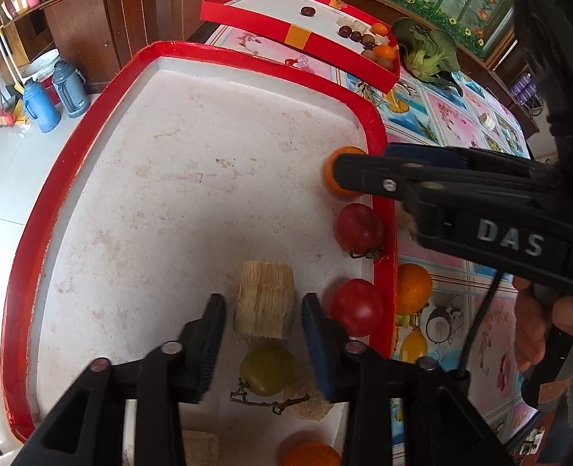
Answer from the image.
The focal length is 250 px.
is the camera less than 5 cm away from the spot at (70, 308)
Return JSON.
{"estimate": false}

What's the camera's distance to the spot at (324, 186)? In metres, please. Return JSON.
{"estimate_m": 0.172}

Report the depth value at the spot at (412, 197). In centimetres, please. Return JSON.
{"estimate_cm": 7.2}

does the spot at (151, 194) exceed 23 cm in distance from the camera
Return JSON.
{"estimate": false}

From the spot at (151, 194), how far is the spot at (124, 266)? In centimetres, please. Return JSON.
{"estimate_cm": 4.5}

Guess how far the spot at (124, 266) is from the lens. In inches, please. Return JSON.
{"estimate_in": 4.5}

